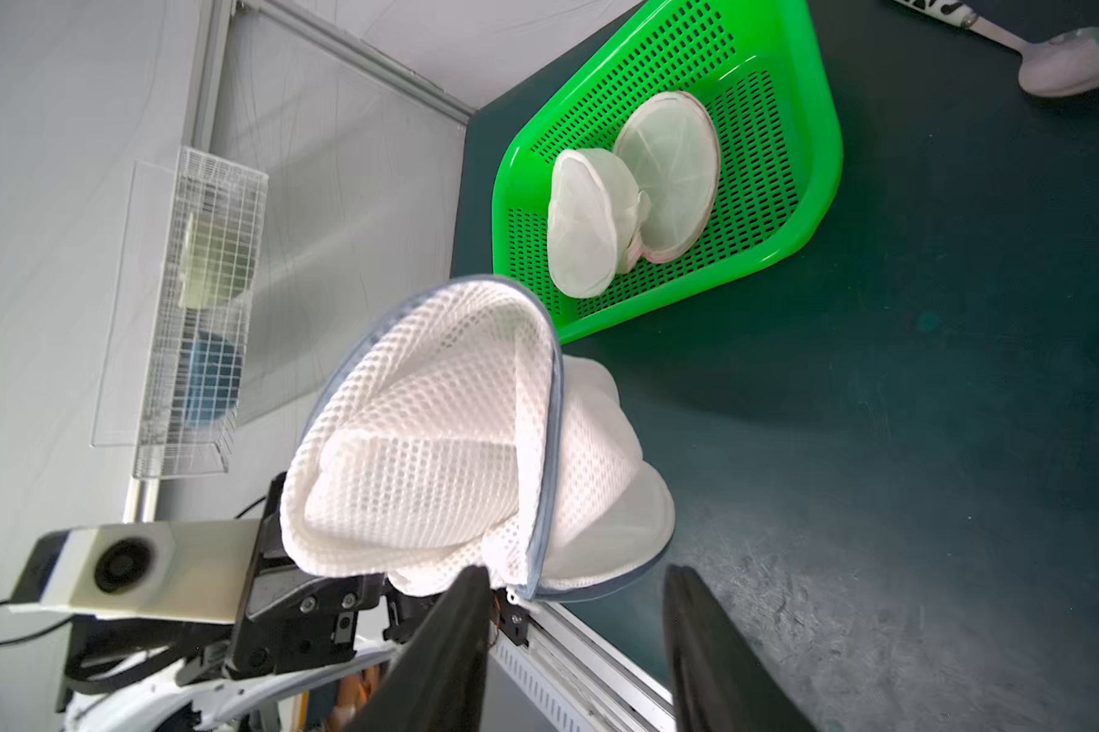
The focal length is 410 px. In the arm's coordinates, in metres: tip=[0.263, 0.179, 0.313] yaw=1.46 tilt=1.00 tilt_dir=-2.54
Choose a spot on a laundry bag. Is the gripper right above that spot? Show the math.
Laundry bag: pixel (426, 444)
Where the gripper would land: (868, 504)
Error right in the picture: about -0.070 m
Error up in the picture: about 0.032 m
Picture right, in the arm's axes = (cos(yaw), sin(yaw)) = (cos(1.46), sin(1.46)) = (0.111, 0.994)
Picture up, in the arm's axes = (-sin(yaw), cos(yaw)) = (-0.994, 0.111)
Move = error right * picture right + error up * picture up = -0.070 * (0.111, 0.994) + 0.032 * (-0.994, 0.111) = (-0.040, -0.066) m
Goal = tip + move = (0.263, 0.179) + (-0.040, -0.066) = (0.223, 0.113) m
Length of the move = sqrt((-0.040)^2 + (-0.066)^2) = 0.077 m
Lined up (within 0.02 m)? 0.077 >= 0.02, so no
